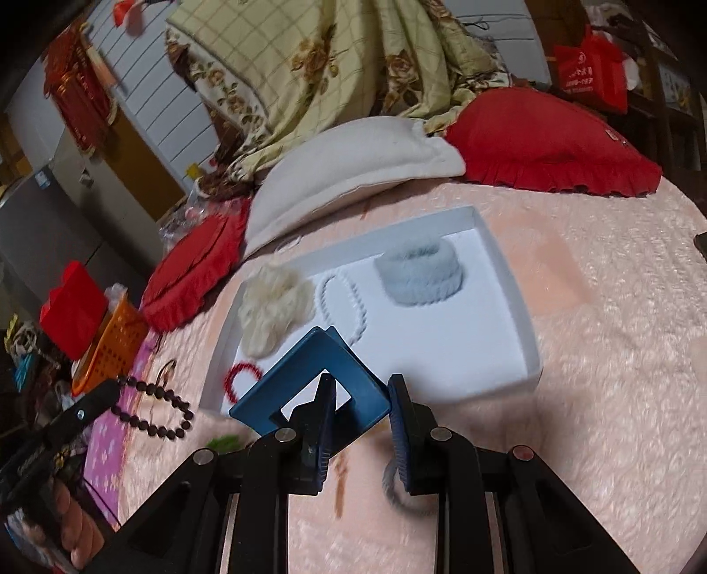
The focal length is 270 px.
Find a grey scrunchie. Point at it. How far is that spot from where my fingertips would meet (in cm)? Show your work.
Where the fingertips would meet: pixel (358, 388), depth ≈ 12.9 cm
Grey scrunchie: pixel (420, 275), depth ≈ 23.5 cm
Ahead = object depth - fingertip depth = 23.5 - 12.9 = 10.6 cm
Right of the fingertips ≈ 5.5 cm
Down from the fingertips ≈ -7.0 cm
Total distance = √(ahead² + right² + down²) = √(10.6² + 5.5² + (-7.0)²) = 13.8 cm
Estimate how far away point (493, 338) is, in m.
0.21
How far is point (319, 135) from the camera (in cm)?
44.6
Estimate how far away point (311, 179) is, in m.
0.39
